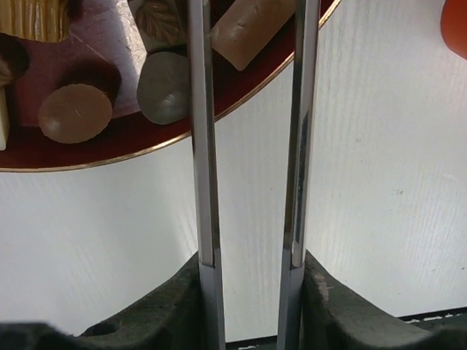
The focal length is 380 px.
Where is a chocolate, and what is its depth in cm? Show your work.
Position in the image: (73, 113)
Opposite edges: (58, 88), (91, 138)
Span in the image = sqrt((91 - 58)**2 + (138 - 88)**2) = 60 px
True span ~ 2.4 cm
Distance from the camera = focal length * true span / span in the image = 380 * 2.4 / 60 = 15.2 cm
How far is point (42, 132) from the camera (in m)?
0.18
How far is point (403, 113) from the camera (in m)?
0.21
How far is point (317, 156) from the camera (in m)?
0.22
